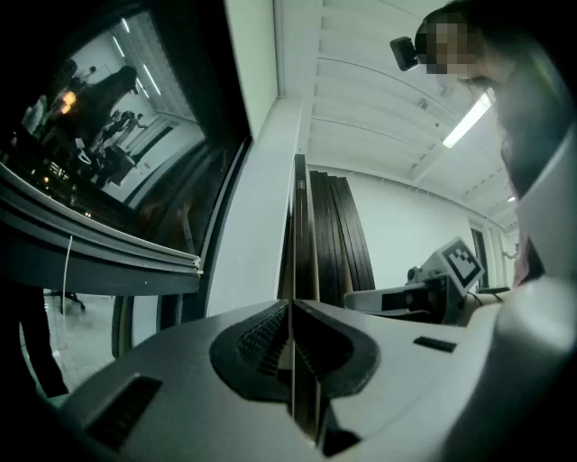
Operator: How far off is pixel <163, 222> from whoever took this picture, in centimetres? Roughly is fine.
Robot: 30 centimetres
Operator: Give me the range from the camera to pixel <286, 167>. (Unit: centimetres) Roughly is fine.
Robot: 66 centimetres
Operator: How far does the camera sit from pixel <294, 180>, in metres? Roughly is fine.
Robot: 0.70 metres
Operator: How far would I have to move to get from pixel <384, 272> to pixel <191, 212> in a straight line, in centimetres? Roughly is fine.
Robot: 193 centimetres
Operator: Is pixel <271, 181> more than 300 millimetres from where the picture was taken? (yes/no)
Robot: Yes
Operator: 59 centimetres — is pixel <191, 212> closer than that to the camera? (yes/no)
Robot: Yes
